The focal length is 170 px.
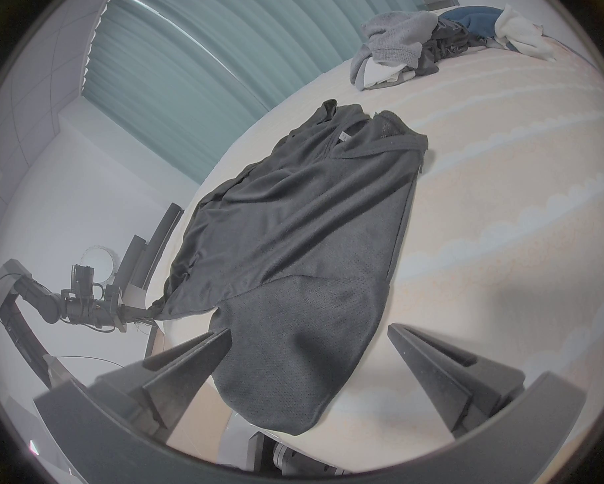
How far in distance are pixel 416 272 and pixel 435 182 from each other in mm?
72

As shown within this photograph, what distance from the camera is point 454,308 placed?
0.219ft

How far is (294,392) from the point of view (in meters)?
0.088

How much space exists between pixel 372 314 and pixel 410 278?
0.031 metres

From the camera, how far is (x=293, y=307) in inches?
4.95

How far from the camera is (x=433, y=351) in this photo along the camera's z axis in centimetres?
5.3

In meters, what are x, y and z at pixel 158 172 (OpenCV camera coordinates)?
(-1.975, -0.952, 1.837)

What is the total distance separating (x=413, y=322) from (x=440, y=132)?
0.559 feet

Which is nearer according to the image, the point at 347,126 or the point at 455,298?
the point at 455,298

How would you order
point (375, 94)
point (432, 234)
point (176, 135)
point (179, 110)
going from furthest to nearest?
point (176, 135) → point (179, 110) → point (375, 94) → point (432, 234)

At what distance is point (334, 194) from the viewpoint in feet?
0.483

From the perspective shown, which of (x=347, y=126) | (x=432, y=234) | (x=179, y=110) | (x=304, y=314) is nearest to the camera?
(x=432, y=234)

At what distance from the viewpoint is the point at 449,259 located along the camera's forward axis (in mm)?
79

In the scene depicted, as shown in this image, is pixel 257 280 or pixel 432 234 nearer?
pixel 432 234

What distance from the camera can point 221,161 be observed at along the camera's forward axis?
1.086m

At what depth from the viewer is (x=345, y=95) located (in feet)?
1.019

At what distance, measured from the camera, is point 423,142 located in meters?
0.113

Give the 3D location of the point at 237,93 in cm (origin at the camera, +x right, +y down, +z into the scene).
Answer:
(-58.8, -133.6, 119.0)

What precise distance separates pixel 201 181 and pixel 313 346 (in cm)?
277.4

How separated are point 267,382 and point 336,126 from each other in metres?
0.293

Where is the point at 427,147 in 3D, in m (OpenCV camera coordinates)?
(0.106, -0.080, 0.114)

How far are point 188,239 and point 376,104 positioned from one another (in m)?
0.470
